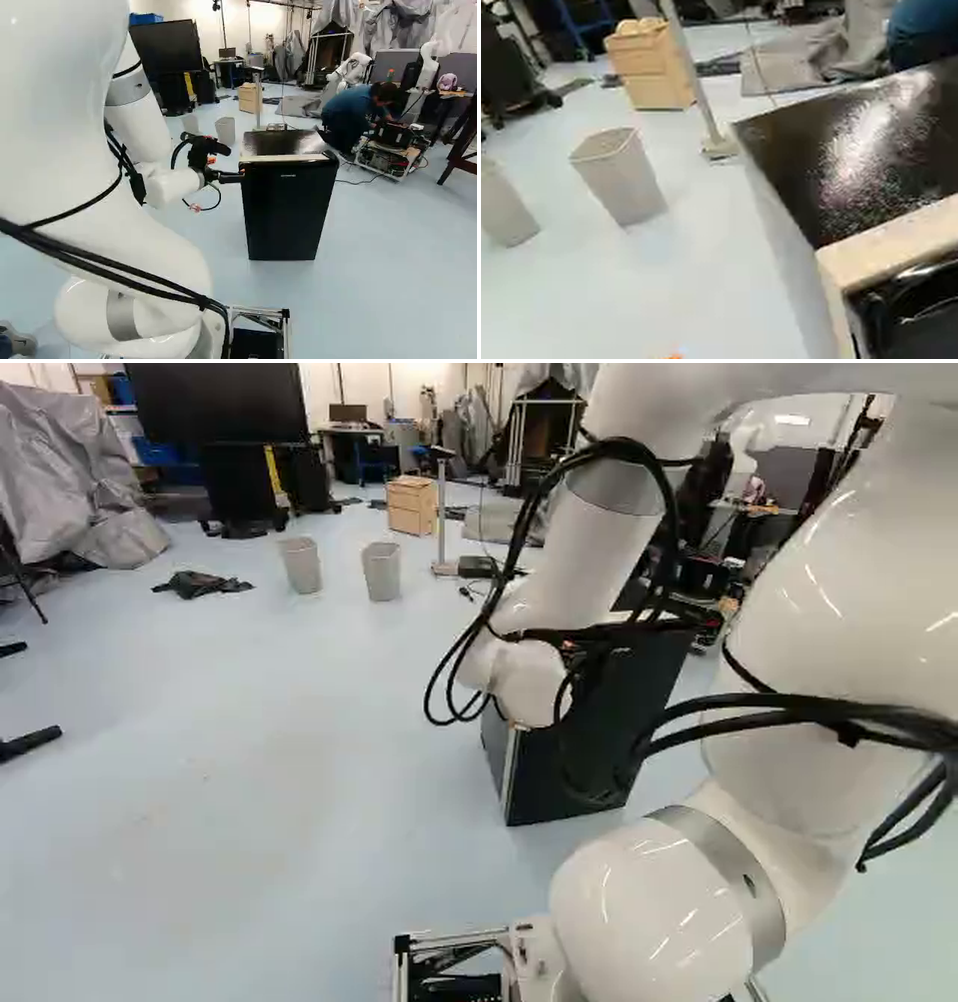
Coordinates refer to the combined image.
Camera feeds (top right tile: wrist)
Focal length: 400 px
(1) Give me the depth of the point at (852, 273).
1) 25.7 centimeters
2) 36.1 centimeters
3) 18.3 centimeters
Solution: 1
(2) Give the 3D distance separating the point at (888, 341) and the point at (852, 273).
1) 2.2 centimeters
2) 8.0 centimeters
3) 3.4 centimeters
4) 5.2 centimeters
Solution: 4
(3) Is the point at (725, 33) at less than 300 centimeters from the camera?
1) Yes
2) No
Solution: 2
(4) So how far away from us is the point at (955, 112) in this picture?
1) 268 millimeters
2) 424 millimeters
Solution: 2
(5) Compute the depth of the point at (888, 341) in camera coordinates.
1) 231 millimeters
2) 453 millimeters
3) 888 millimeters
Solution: 1
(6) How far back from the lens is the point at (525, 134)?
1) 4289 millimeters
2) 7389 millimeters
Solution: 1
